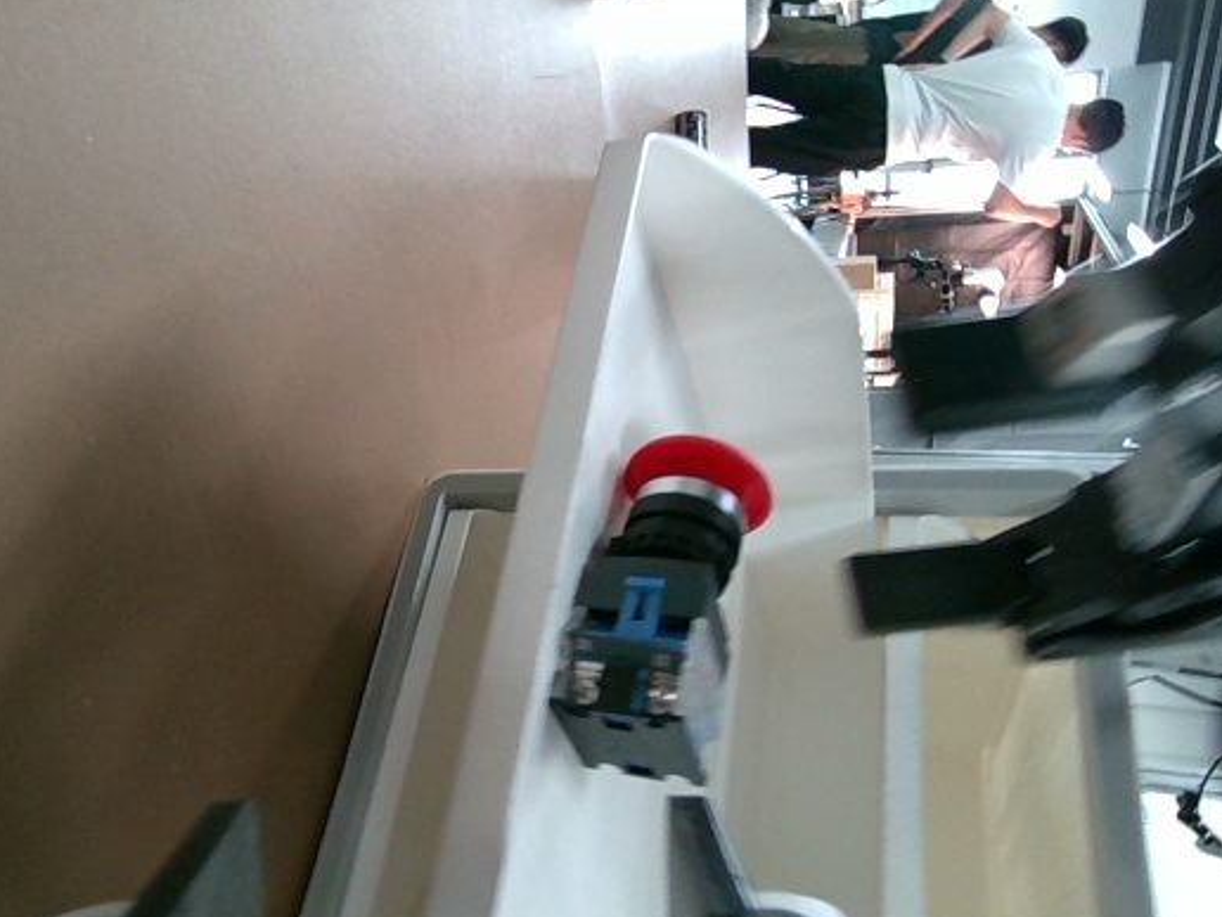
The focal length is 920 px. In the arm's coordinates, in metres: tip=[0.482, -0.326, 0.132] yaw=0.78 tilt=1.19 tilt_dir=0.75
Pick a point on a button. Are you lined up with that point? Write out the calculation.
Button: at (652, 645)
Where the gripper would land, going straight down: (466, 836)
Gap right in the picture ~ 0.041 m
Gap up in the picture ~ 0.026 m
Picture right, in the arm's axes = (cos(yaw), sin(yaw)) = (cos(0.78), sin(0.78)) = (0.711, 0.703)
Picture up, in the arm's axes = (-sin(yaw), cos(yaw)) = (-0.703, 0.711)
Move = gap right * picture right + gap up * picture up = 0.041 * (0.711, 0.703) + 0.026 * (-0.703, 0.711) = (0.011, 0.047) m
Target = tip + move = (0.482, -0.326) + (0.011, 0.047) = (0.493, -0.279) m
Length of the move = sqrt(0.011**2 + 0.047**2) = 0.048 m
Lined up (within 0.02 m)? 0.048 >= 0.02, so no
